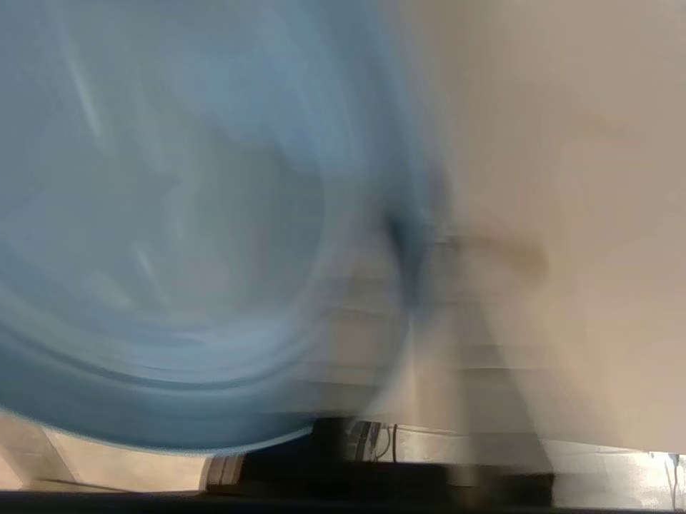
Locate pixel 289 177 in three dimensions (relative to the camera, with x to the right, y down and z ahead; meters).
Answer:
(-0.016, -0.024, 0.140)

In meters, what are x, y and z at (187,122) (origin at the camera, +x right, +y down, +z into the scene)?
(-0.048, -0.042, 0.146)

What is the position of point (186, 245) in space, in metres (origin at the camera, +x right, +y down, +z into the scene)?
(-0.053, -0.004, 0.158)

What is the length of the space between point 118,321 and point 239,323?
0.04m

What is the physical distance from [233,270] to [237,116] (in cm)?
5.0

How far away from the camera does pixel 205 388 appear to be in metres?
0.16

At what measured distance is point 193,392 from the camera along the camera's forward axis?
0.513 ft

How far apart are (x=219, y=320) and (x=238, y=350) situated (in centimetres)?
1.3

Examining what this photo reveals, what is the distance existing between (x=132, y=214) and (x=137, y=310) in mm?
35

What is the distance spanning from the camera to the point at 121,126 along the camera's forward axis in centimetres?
14.9

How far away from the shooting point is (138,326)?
0.548ft

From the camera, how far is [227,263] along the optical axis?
0.517 feet

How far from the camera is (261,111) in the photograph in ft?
0.44

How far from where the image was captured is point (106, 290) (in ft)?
0.55

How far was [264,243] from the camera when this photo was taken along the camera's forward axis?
5.95 inches

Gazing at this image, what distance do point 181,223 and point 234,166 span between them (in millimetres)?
27

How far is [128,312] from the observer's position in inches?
6.61

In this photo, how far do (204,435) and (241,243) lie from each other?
0.06 metres
